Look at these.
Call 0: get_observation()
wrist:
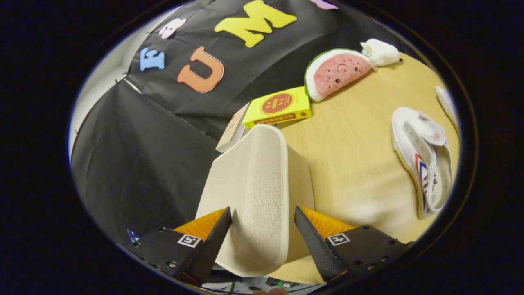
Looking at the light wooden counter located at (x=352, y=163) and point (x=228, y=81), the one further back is point (x=228, y=81).
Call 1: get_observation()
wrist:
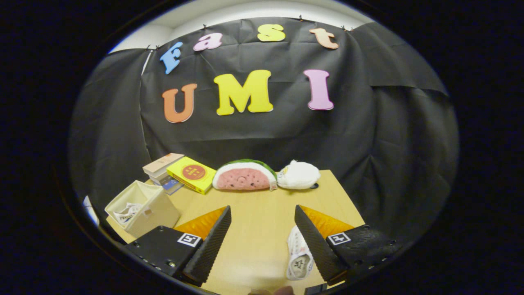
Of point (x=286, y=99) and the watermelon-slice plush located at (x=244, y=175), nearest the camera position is the watermelon-slice plush located at (x=244, y=175).
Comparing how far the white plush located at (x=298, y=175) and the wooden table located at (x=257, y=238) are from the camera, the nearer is the wooden table.
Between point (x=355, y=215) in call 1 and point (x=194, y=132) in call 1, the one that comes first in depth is point (x=355, y=215) in call 1.
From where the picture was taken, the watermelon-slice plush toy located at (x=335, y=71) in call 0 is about 0.299 m away.
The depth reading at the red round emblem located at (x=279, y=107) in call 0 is 0.452 m.
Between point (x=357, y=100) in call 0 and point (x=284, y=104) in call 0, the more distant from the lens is point (x=284, y=104) in call 0.
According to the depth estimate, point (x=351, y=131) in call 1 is 0.758 m from the camera.
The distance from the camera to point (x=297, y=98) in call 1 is 0.716 m.
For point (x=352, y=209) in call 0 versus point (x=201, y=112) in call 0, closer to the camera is point (x=352, y=209) in call 0.
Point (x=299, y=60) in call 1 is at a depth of 0.631 m.
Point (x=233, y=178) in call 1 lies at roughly 0.552 m from the camera.
